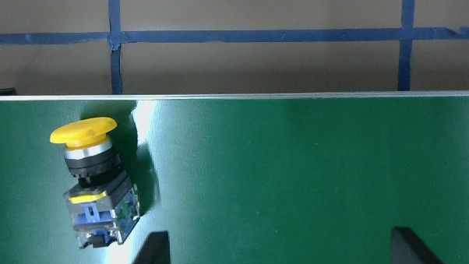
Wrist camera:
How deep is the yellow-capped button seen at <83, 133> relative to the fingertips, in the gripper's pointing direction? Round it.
7 cm.
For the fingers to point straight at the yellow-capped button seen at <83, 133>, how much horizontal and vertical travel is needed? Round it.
11 cm left, then 3 cm up.
